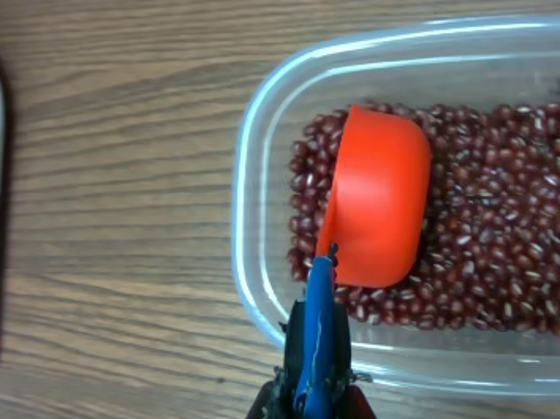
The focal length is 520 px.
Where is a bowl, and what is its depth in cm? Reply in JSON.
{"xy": [481, 60], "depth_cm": 17.7}
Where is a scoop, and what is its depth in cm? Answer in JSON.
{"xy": [372, 223], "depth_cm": 16.4}
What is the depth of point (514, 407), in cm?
22.1
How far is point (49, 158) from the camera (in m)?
0.299
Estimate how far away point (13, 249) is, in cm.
30.0
